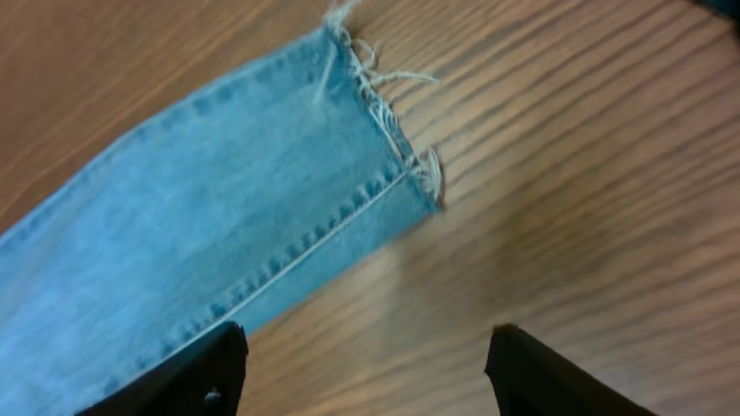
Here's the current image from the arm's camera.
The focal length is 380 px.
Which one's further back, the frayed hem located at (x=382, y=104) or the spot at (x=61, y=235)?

The spot at (x=61, y=235)

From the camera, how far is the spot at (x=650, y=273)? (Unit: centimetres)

Roughly 17.1 cm

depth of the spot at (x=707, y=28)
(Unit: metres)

Roughly 0.160 m

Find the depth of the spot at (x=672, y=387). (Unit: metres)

Roughly 0.172 m

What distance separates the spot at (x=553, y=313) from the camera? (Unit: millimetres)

Roughly 183 mm

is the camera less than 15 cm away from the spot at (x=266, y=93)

No

